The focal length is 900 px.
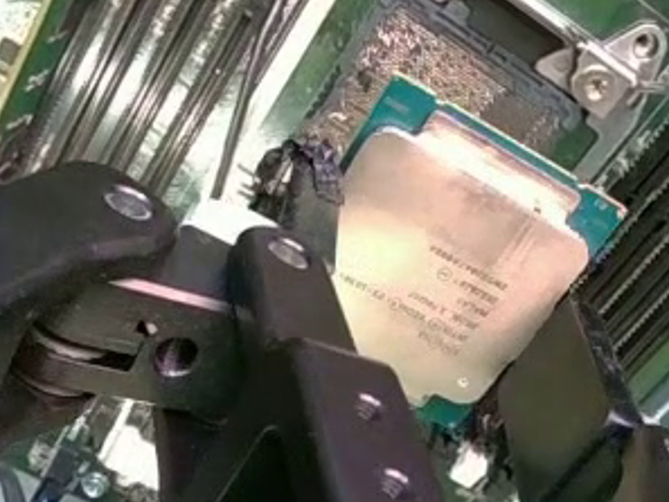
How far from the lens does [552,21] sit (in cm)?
19.1

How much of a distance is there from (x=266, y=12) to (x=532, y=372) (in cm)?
9.7

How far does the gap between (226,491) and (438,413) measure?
0.079 m

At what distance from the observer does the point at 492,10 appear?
19.3 centimetres

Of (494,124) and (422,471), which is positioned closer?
(422,471)

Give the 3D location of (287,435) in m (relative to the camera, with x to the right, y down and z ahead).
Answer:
(-0.005, 0.018, 0.085)

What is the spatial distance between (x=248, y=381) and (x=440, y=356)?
0.067 m

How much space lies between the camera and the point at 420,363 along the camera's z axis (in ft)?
0.521

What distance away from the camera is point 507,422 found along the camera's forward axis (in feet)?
0.499

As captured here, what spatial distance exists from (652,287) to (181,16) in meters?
0.127

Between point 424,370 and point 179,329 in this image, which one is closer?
point 179,329

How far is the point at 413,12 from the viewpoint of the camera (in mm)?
194

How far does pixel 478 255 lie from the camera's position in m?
0.148

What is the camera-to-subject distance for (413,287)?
0.152 meters

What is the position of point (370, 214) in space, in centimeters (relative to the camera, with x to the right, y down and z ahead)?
(0.6, -0.6, 14.6)

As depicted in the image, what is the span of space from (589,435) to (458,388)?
3.6cm

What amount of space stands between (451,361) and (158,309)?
0.227 ft

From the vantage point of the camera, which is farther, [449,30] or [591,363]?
[449,30]

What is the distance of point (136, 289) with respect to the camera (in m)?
0.103

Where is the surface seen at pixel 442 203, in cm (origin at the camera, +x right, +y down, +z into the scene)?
(1.7, -0.7, 14.4)

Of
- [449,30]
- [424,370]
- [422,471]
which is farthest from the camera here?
[449,30]

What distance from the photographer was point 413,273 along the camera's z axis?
0.150 meters

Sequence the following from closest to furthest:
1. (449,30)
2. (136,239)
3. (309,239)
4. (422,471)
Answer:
(422,471) → (136,239) → (309,239) → (449,30)
